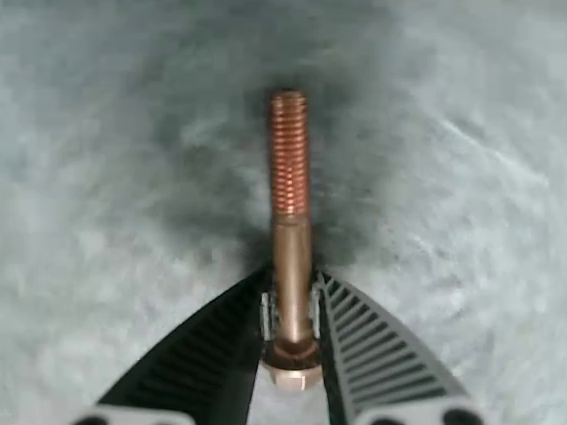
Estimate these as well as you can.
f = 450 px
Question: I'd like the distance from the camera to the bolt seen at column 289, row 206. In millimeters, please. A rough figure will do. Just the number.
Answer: 105

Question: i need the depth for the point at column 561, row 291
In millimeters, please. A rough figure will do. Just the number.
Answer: 126

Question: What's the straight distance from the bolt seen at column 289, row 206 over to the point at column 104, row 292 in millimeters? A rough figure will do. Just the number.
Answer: 51

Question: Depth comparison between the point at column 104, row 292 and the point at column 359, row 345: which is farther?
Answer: point at column 104, row 292

